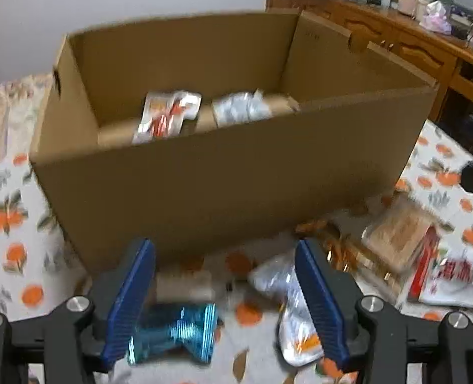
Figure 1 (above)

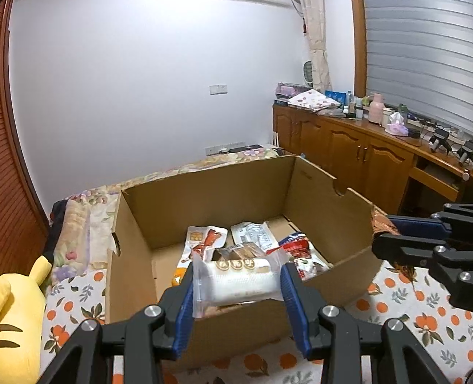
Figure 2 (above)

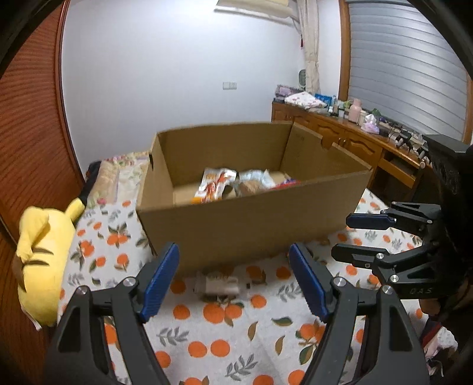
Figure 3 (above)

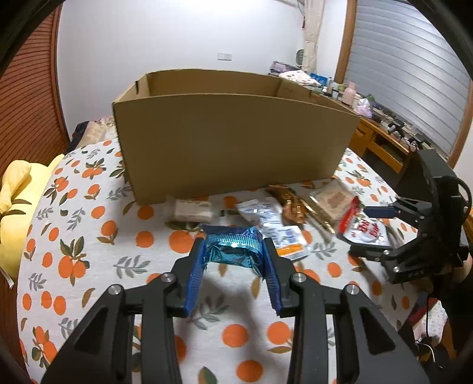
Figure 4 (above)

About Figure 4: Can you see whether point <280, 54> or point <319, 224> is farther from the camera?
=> point <280, 54>
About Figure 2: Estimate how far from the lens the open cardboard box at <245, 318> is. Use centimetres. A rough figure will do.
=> 15 cm
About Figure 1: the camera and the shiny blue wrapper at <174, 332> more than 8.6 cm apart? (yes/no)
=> yes
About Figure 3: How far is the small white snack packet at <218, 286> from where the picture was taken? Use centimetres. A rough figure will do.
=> 19 cm
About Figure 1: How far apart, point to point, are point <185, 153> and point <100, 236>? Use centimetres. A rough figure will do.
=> 8 cm
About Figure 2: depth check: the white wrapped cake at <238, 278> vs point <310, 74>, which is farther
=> point <310, 74>
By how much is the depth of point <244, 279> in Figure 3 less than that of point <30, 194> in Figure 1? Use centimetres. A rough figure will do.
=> 5 cm
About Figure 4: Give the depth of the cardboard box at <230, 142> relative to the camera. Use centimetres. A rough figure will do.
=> 17 cm
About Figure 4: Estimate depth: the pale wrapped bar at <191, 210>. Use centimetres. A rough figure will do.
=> 18 cm
